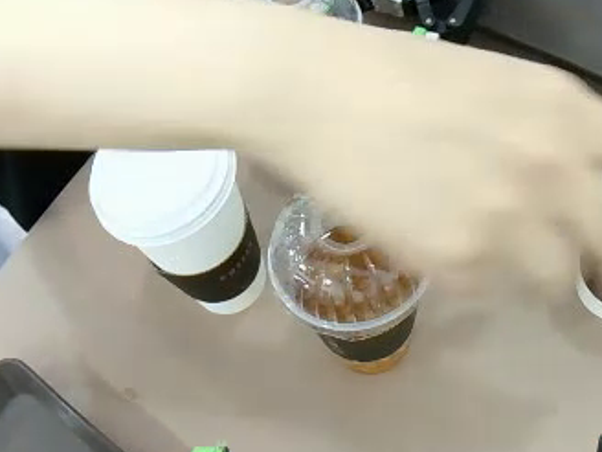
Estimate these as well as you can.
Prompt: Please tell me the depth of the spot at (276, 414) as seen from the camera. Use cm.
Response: 47.3 centimeters

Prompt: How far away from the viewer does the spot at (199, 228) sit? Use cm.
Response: 38.7 centimeters

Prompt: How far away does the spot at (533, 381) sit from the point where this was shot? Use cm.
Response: 44.9 centimeters

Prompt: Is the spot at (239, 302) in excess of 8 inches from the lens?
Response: yes

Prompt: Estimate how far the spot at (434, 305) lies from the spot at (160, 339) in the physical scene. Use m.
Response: 0.216 meters

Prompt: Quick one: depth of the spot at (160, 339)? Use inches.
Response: 20.4 inches

